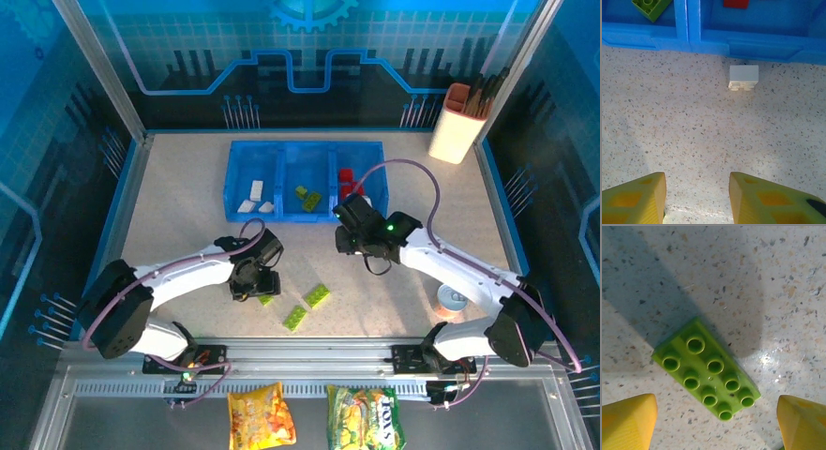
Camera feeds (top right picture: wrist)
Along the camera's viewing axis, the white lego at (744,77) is 0.204 m out.
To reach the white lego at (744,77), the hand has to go right.
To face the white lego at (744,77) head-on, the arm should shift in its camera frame up.
